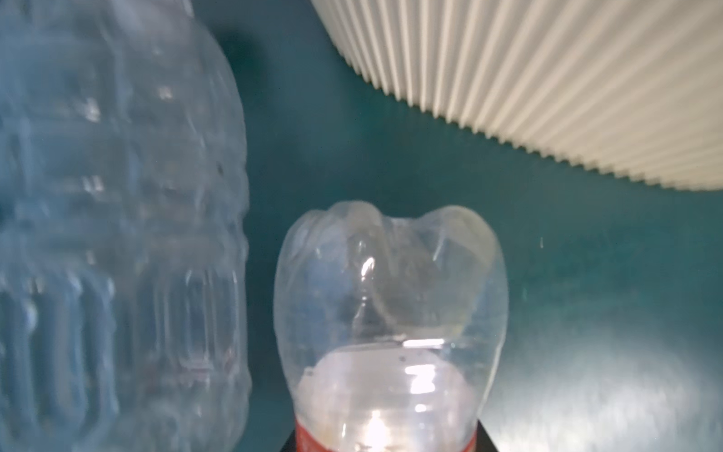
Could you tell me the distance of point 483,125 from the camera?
110 mm

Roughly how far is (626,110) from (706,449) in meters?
0.118

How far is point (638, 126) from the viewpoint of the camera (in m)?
0.075

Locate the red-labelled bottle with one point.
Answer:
[391,306]

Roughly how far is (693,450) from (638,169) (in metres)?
0.096

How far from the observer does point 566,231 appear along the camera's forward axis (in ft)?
0.354

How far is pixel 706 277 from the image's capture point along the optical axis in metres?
0.099

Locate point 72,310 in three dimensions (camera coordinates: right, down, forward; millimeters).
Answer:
(-66, 18, 73)

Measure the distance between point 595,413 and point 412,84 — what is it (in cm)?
12.9

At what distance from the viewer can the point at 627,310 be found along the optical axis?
0.103 meters

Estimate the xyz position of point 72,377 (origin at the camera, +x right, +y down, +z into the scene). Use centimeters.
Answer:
(-6.6, 3.3, 7.2)

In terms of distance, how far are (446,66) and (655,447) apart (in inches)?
5.60

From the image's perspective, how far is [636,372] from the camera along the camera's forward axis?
0.330 feet

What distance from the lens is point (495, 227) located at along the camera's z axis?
113 millimetres

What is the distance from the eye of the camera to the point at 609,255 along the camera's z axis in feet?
0.344
